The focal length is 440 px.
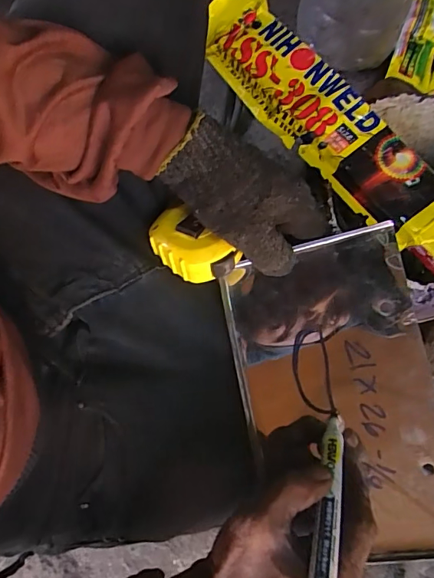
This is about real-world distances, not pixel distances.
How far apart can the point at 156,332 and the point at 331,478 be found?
0.164 meters

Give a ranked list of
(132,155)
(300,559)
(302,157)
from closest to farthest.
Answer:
(300,559)
(132,155)
(302,157)

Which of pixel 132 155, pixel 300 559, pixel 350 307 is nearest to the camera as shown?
pixel 300 559

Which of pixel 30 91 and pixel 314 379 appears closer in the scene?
pixel 30 91

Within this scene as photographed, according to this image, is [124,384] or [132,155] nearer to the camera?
[132,155]

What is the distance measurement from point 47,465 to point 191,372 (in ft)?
0.411

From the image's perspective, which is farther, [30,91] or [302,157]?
[302,157]

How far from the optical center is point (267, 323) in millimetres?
357

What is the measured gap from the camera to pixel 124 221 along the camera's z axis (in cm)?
34.4

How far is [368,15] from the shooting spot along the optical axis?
614 millimetres

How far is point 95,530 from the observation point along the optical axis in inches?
13.50

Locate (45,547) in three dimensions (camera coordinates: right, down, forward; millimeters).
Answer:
(-137, 207, 355)

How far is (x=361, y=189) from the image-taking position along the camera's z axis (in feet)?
1.237

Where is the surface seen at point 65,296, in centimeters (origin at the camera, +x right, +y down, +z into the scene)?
(-11.8, 0.6, 34.5)

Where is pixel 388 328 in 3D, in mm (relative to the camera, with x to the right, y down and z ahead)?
(127, 29, 330)

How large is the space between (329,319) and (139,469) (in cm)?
18.3

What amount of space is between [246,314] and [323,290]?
2.55 inches

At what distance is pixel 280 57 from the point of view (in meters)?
0.409

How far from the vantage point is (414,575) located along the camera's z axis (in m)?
0.555

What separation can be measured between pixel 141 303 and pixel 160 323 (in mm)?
22

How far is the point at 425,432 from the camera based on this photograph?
1.047 feet

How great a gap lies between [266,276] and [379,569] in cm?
45.1

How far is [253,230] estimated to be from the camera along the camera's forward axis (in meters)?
0.301
